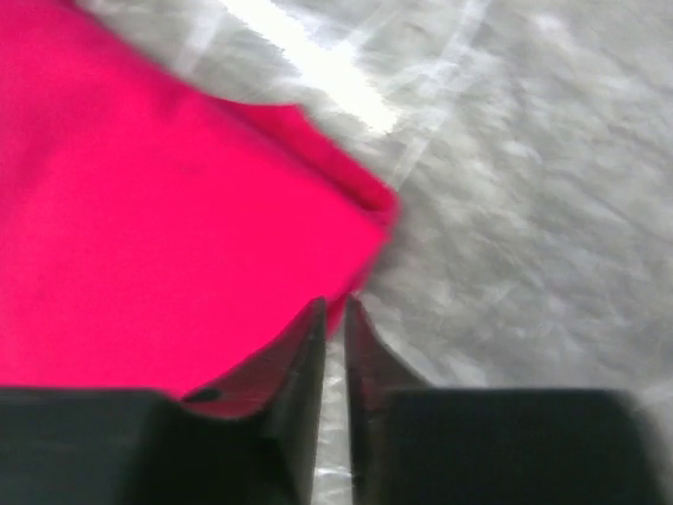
Please tell me the depth of pixel x=536, y=25 as seen from the camera. [cm] Number only. -> 18.0
Length of the straight line joining pixel x=217, y=187 and pixel x=460, y=285 (cm)? Number only. -> 11.3
What's the distance to pixel x=492, y=99 from the camera position (cm)? Number only. -> 18.8
How far does the camera sit from pixel x=513, y=416 (cm)? Number only. -> 3.3
Pixel x=375, y=105 — depth (cm)? Number only. -> 19.8
